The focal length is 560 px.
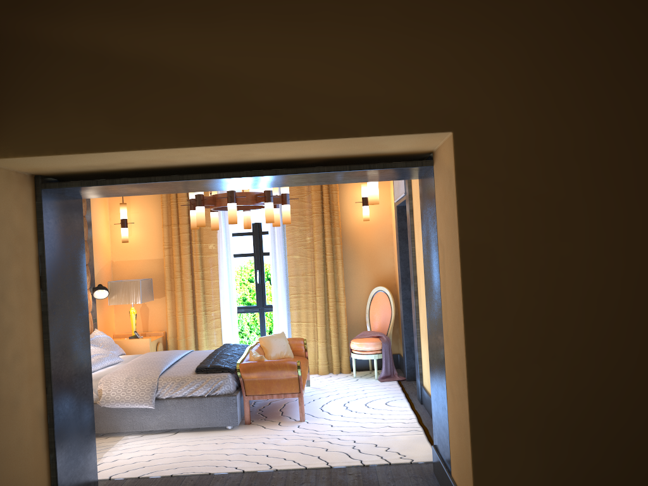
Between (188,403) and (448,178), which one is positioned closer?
(448,178)

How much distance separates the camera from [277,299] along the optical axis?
7652 mm

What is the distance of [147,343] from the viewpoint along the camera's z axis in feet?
23.1

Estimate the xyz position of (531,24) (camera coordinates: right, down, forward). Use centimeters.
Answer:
(108, -119, 291)

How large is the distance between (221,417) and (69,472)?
1766mm

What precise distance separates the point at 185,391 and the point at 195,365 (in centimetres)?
49

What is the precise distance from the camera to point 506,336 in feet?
9.55

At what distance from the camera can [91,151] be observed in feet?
9.63

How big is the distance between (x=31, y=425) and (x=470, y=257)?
2701 mm

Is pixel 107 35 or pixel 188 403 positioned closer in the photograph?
pixel 107 35

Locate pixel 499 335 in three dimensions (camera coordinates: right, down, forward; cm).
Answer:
(91, 42, 291)

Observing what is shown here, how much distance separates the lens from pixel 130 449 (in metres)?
4.88

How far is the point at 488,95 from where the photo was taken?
2914 mm

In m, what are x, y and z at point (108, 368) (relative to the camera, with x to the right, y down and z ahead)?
(-2.29, 1.21, 5.97)

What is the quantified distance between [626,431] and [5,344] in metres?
3.35

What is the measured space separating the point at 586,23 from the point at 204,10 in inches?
78.1

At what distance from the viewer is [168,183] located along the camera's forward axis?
3563mm

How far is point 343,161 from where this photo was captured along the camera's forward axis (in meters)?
3.64

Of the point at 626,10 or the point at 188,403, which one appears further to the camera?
the point at 188,403

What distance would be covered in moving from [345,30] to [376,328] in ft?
16.5

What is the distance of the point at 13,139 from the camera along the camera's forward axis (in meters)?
2.94
